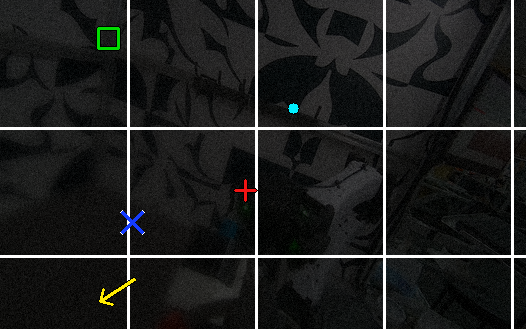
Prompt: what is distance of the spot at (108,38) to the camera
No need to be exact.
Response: Around 0.74 m.

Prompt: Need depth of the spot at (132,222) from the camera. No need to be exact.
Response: Around 0.74 m.

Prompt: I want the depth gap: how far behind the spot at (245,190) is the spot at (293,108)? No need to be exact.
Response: Around 0.48 m.

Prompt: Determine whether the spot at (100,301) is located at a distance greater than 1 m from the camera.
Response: No.

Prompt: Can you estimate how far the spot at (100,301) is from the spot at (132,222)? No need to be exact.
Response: Around 0.27 m.

